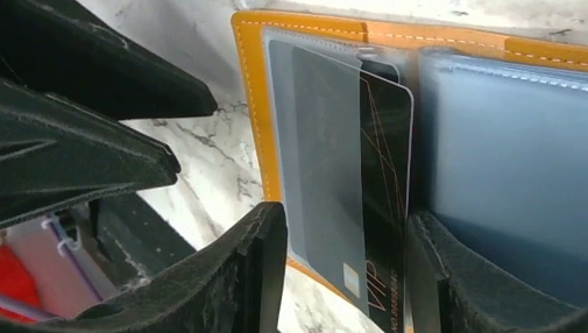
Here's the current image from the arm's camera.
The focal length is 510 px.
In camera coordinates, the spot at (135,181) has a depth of 0.17 m.
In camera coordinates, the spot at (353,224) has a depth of 0.16 m.
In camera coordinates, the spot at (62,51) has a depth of 0.18 m.
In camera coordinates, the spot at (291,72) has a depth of 0.16 m.
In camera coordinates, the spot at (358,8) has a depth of 0.14 m.
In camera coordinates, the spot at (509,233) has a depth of 0.12 m.
